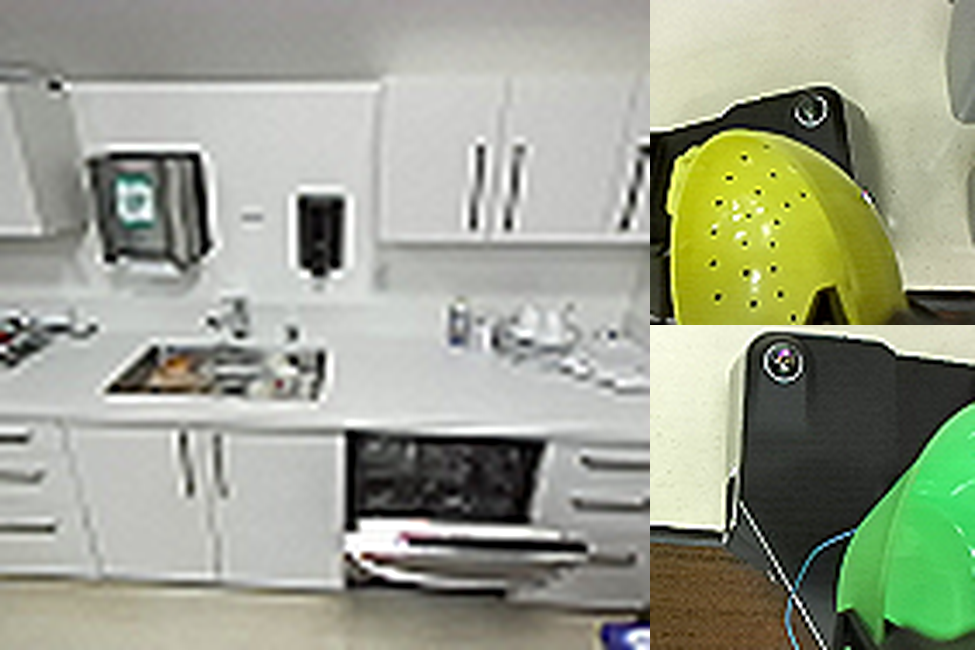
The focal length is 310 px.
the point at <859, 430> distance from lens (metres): 0.446
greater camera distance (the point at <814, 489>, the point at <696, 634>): point at <696, 634>
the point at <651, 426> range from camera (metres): 0.679
